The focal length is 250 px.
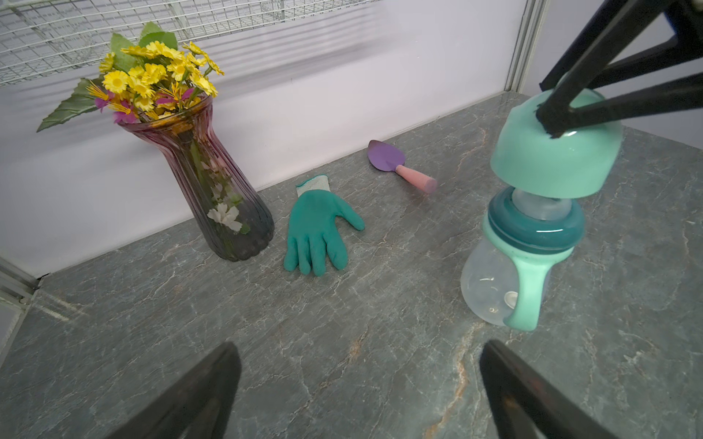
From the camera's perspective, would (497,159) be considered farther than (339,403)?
No

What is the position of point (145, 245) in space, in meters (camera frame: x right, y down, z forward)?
(-0.374, 0.048, 0.440)

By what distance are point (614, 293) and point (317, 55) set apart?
1.827 ft

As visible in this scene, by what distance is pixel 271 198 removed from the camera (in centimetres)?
49.0

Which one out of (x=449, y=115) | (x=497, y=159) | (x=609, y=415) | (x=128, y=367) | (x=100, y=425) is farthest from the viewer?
(x=449, y=115)

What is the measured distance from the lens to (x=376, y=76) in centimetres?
54.0

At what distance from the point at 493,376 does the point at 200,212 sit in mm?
365

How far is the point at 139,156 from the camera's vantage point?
41.9 centimetres

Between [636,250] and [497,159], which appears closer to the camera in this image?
[497,159]

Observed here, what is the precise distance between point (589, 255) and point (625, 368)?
0.133m

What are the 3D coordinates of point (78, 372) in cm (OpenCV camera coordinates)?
(-33.8, 17.9, 30.1)

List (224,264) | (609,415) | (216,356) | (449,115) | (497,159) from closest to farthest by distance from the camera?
(216,356) < (497,159) < (609,415) < (224,264) < (449,115)

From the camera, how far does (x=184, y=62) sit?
0.250 metres

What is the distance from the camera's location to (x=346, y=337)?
0.290 m

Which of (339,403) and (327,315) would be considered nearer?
(339,403)

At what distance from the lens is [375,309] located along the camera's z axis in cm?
30.8

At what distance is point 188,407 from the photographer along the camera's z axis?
0.065 metres

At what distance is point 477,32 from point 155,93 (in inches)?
26.82

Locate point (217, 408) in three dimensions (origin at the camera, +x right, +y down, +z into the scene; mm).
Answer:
(-44, 57, 78)

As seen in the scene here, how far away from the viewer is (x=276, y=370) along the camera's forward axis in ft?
0.902

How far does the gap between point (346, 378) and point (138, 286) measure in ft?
1.144

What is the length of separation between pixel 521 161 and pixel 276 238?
0.357 metres

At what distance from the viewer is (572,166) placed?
0.464ft
